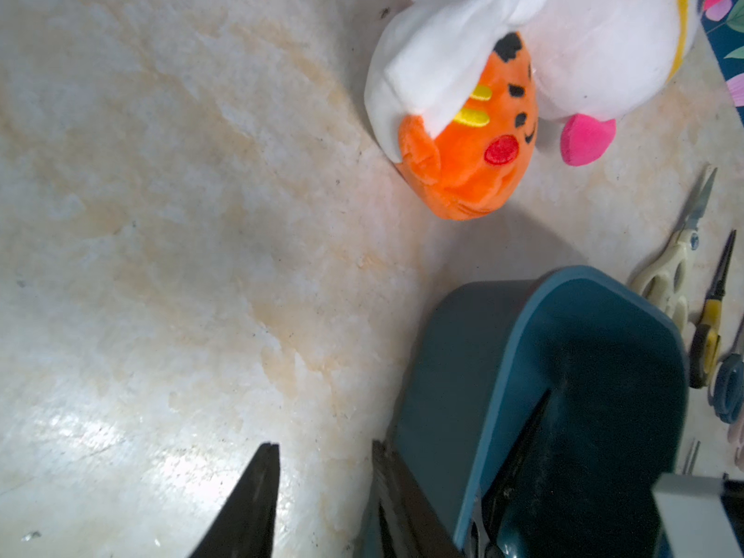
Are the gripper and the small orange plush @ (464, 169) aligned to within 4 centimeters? No
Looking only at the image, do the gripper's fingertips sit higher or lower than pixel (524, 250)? Lower
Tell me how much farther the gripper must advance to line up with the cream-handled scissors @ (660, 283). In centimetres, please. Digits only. 18.6
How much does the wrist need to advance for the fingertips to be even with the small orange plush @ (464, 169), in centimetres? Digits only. 7.4
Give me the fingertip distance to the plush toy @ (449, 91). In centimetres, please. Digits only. 12.6
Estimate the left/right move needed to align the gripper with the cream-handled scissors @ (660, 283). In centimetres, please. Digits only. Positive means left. -29.6
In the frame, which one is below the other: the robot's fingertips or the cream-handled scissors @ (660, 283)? The robot's fingertips
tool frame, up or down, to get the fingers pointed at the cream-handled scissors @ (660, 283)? down
